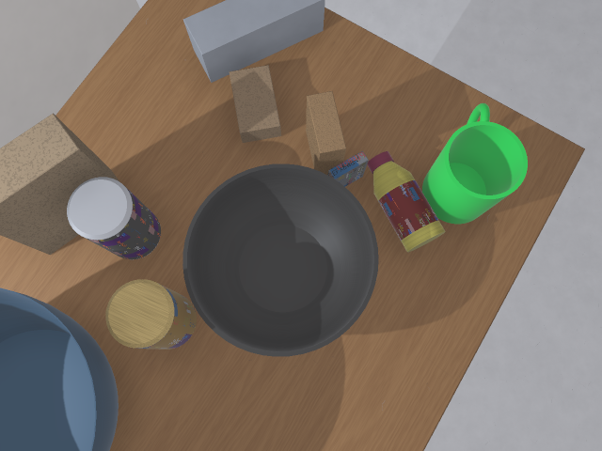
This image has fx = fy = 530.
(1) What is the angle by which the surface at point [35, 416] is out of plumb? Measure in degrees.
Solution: About 90°
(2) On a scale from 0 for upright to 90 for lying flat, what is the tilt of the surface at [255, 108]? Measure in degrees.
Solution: About 90°
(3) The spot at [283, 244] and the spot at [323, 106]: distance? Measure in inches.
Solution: About 6.7 inches
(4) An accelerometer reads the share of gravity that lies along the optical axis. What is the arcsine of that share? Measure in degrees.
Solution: About 76°
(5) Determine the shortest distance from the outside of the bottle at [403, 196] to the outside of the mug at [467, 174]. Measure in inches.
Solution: About 0.2 inches
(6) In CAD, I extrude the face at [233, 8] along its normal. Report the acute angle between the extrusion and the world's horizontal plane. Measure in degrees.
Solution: About 90°
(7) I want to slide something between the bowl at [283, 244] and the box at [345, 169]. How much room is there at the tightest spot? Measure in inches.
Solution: About 0.4 inches
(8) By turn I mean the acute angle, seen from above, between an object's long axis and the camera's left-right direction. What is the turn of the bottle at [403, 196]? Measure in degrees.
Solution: About 63°
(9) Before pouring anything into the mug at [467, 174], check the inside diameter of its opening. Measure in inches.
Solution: About 3.1 inches
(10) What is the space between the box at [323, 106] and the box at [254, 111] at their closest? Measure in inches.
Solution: About 1.3 inches
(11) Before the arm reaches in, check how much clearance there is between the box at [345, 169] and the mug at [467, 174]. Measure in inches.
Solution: About 2.9 inches
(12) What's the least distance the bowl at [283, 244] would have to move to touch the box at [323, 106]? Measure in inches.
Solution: About 0.6 inches
